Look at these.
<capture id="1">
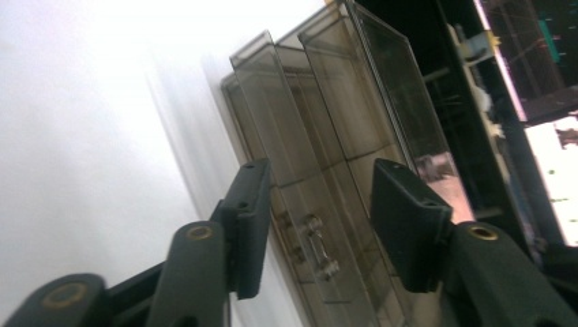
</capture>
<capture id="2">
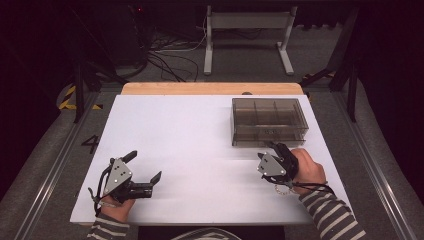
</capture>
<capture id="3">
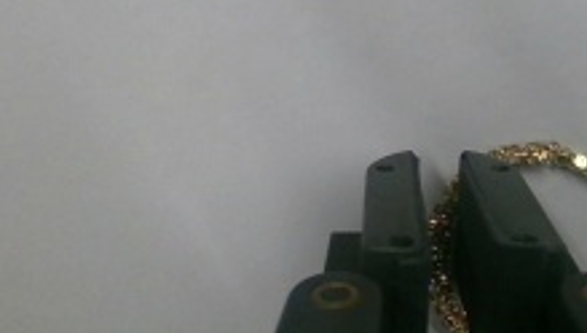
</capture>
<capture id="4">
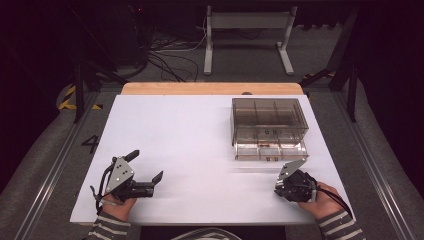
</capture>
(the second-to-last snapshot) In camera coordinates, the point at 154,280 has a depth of 4.5 inches.
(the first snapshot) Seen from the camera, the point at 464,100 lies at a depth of 39.6 inches.
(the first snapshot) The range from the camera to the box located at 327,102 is 6.6 inches.
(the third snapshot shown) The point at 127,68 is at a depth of 4.7 inches.
